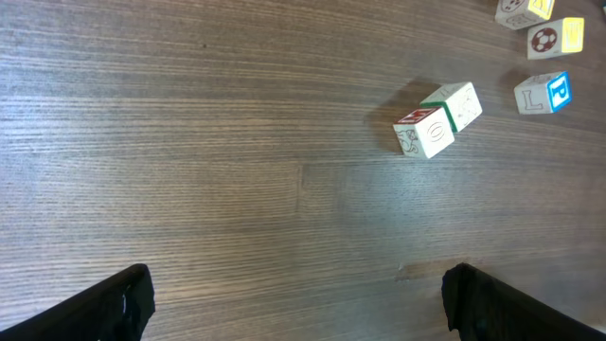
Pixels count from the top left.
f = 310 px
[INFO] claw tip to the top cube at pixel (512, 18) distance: 310 mm.
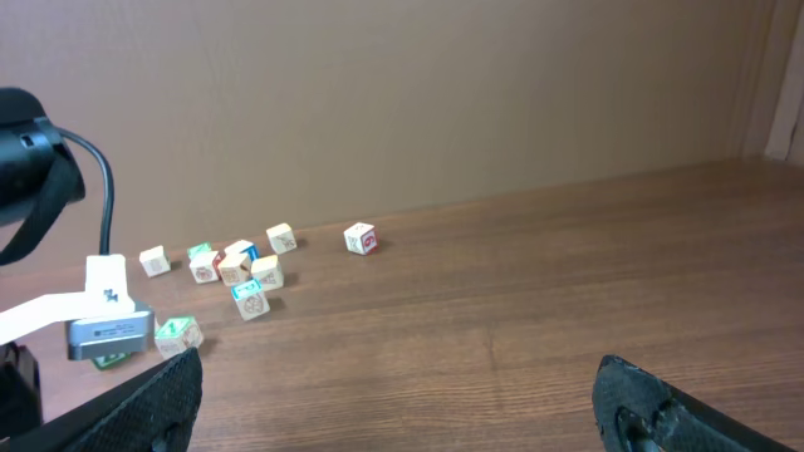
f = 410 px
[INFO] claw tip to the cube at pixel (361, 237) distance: 429 mm.
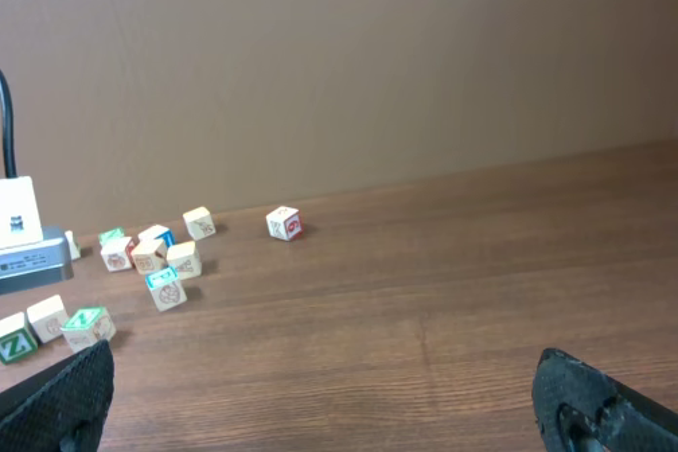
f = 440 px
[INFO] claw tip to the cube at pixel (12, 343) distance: 437 mm.
